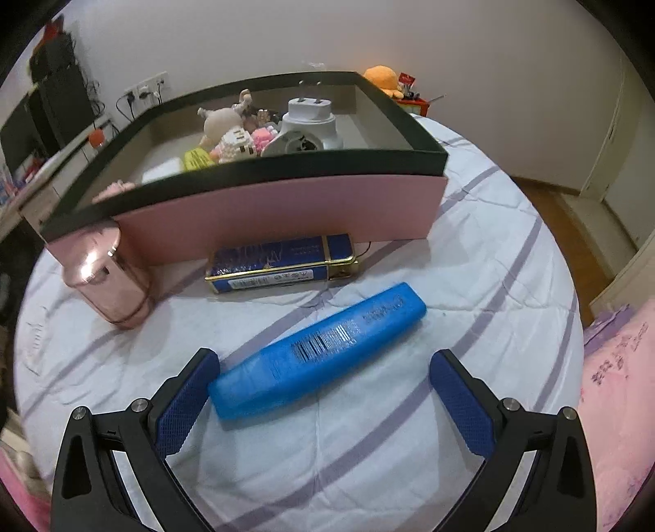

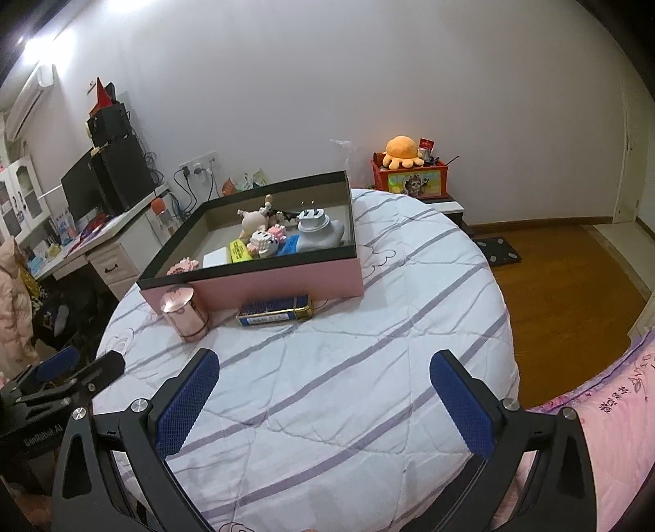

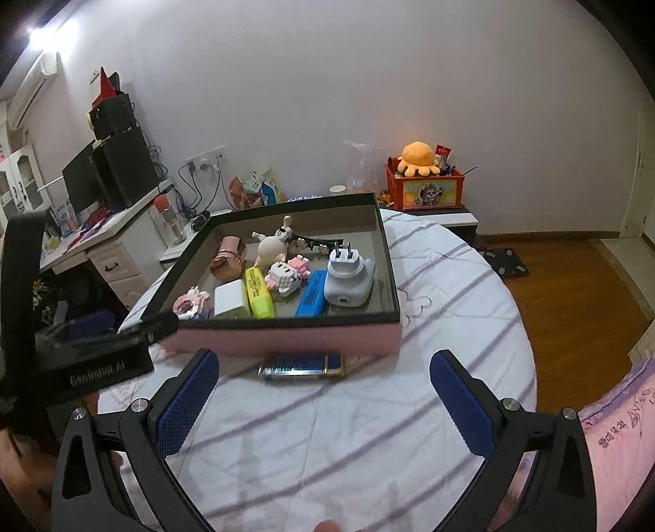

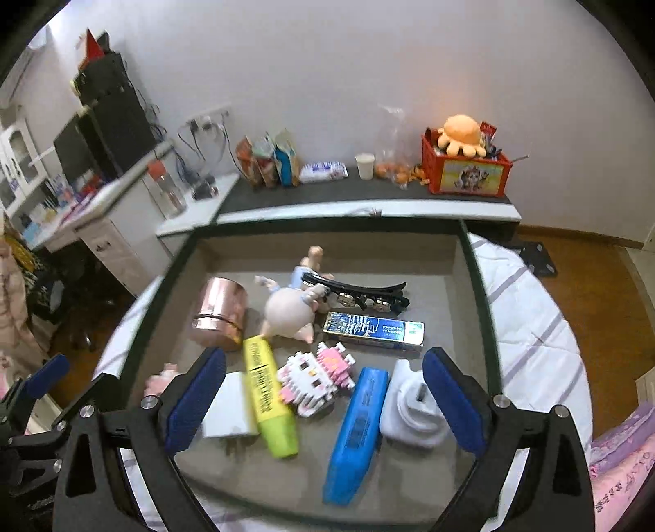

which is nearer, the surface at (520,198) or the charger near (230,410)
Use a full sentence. In this photo, of the surface at (520,198) and the charger near (230,410), the one closer to the camera is the charger near (230,410).
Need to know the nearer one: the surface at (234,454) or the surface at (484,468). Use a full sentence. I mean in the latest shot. Between the surface at (234,454) and the surface at (484,468), the one more in the foreground is the surface at (484,468).
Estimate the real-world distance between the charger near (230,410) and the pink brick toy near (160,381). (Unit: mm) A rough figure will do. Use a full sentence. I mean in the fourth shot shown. distance from the charger near (230,410) to the pink brick toy near (160,381) is roughly 76 mm
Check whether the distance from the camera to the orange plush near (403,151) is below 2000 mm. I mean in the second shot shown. Yes.
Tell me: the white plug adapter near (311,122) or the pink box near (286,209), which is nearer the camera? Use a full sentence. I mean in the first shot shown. Looking at the white plug adapter near (311,122) and the pink box near (286,209), the camera sits closer to the pink box.
